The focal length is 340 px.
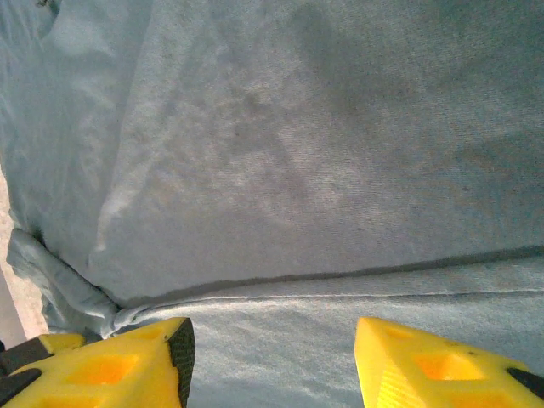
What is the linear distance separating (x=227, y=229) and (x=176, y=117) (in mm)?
78

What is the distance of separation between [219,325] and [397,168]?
167 millimetres

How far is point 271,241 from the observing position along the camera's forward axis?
190 millimetres

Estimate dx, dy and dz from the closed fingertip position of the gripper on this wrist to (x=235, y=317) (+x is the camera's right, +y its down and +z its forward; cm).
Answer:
(-2.5, 3.9, 13.2)

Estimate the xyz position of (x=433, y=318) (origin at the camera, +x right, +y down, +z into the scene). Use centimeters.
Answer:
(7.0, 4.8, 14.5)

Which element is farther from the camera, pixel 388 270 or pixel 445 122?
pixel 388 270

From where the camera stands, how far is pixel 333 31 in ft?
0.458

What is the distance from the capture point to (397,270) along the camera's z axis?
150 mm

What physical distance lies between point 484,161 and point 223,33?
0.452 ft

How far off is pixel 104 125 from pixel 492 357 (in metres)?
0.283

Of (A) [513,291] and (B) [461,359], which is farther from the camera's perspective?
(A) [513,291]

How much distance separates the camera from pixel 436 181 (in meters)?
0.130

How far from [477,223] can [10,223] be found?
58.6 centimetres

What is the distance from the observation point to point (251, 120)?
177 millimetres

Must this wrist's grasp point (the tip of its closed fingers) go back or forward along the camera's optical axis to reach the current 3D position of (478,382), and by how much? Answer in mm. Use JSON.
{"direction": "back", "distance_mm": 34}

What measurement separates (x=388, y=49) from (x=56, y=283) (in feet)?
1.328

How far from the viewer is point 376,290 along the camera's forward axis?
6.20 inches

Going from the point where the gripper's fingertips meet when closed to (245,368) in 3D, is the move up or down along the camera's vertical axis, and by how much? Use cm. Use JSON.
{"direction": "down", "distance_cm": 7.7}

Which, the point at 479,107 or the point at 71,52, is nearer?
the point at 479,107

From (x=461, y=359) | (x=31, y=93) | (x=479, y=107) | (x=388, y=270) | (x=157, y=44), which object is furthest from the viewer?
(x=31, y=93)

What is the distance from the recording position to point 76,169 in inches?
12.33

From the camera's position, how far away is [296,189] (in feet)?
0.560

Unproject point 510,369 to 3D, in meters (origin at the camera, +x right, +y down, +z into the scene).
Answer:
(0.046, 0.031, 0.063)

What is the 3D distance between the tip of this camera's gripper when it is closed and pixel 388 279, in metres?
0.080

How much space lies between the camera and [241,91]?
6.91 inches

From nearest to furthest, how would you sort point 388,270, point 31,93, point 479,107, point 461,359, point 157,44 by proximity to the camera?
point 461,359
point 479,107
point 388,270
point 157,44
point 31,93

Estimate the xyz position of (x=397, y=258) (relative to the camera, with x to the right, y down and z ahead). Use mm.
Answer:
(56, 23, 148)
